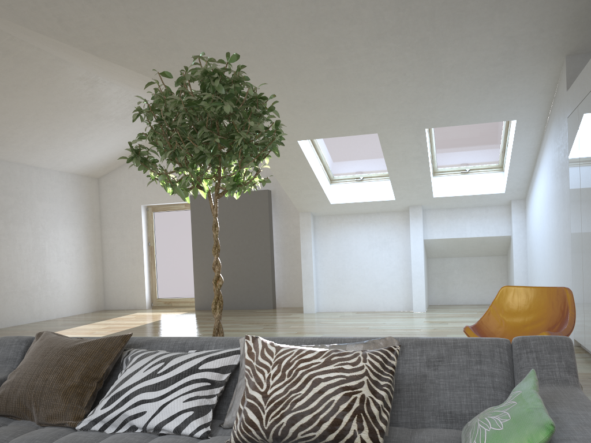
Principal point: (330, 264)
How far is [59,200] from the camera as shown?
382 inches

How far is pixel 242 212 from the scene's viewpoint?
9.69m

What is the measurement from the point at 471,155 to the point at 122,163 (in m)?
7.05

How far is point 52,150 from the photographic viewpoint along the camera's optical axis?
8848 millimetres

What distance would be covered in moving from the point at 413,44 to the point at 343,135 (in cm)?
172

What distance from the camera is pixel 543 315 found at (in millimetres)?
3660

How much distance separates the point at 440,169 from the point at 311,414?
681cm

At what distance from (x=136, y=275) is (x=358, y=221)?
501 centimetres

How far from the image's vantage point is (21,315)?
8.74 metres

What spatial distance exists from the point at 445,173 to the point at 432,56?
2957 mm

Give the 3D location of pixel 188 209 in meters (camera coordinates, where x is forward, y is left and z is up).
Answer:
(10.51, 2.92, 1.11)

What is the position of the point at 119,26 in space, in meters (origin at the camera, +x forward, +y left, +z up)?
(4.93, 2.03, 2.28)

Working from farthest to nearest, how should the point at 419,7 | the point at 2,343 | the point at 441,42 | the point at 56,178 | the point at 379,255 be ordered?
the point at 56,178 → the point at 379,255 → the point at 441,42 → the point at 419,7 → the point at 2,343

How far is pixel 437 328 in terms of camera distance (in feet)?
21.4

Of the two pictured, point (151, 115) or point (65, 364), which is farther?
point (151, 115)

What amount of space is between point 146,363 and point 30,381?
1.63 ft

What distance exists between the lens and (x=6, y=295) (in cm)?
847

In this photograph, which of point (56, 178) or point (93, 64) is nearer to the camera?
point (93, 64)

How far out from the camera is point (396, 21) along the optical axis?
4697 millimetres

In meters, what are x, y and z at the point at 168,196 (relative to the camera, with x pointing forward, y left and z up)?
(10.39, 3.29, 1.37)

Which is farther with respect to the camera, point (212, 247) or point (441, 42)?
point (212, 247)

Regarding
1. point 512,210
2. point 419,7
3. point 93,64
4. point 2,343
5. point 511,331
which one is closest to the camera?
point 2,343

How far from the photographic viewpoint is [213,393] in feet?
6.20
